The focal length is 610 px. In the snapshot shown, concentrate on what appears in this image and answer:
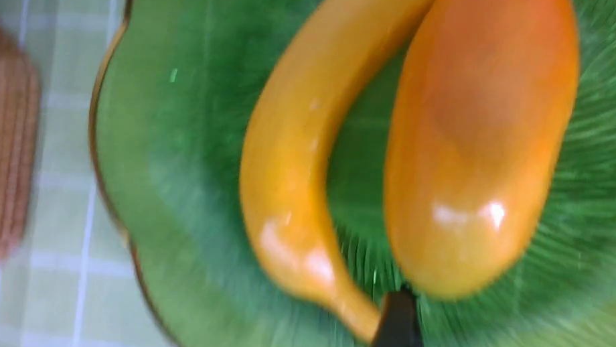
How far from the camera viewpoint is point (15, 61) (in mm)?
295

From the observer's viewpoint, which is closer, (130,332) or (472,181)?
(472,181)

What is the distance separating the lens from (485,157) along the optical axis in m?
0.191

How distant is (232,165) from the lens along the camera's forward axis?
27.0 centimetres

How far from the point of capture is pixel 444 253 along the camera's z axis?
0.199 m

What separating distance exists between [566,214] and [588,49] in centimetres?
6.7

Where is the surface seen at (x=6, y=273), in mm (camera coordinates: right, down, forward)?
(-147, 49, 308)

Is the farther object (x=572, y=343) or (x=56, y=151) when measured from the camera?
(x=56, y=151)

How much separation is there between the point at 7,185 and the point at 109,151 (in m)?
0.071

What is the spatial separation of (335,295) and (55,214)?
14.9 centimetres

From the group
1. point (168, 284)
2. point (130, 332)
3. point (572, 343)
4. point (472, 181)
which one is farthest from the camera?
point (130, 332)

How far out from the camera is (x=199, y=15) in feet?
0.855

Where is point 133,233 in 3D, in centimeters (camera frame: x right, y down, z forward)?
(-7.0, 2.4, 24.9)

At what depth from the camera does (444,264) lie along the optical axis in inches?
7.93

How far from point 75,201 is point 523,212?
0.690 feet

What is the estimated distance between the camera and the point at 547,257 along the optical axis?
235mm

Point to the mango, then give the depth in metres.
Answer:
[479, 124], 0.192 metres

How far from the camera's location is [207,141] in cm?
26.9
